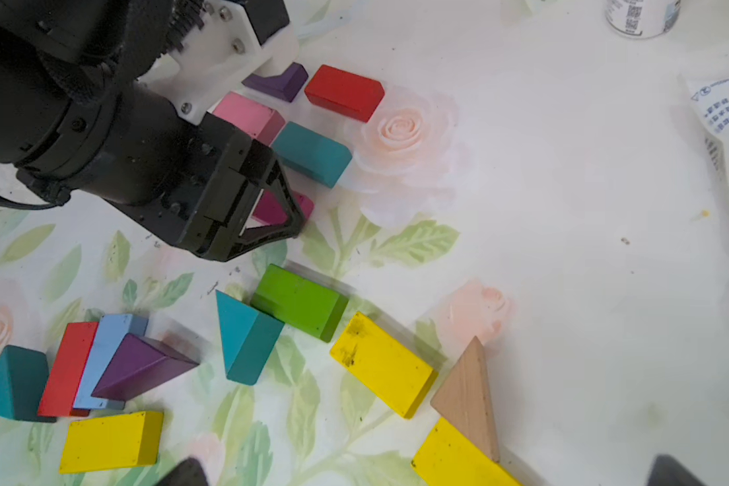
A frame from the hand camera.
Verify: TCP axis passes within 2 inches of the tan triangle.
No

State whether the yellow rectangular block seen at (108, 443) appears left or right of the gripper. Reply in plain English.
Left, no doubt.

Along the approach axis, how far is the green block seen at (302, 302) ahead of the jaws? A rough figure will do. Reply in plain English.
Approx. 7 inches.

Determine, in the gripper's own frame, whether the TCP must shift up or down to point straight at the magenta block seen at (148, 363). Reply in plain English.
For pointing at the magenta block seen at (148, 363), the required vertical shift in the end effector's frame is down.

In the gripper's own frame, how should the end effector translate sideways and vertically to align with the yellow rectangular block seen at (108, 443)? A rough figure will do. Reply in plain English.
Go 8 inches to the left and 6 inches down.

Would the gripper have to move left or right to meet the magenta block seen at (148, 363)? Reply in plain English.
Left, as far as I can tell.

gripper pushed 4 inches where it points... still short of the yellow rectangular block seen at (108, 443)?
Yes

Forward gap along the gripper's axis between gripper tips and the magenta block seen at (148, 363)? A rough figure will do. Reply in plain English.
Around 6 inches to go.

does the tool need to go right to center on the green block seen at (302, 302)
No

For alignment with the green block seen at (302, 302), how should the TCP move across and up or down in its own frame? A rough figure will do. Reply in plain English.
To line the gripper up with the green block seen at (302, 302) in its own frame, it should move 3 inches to the left and 3 inches down.

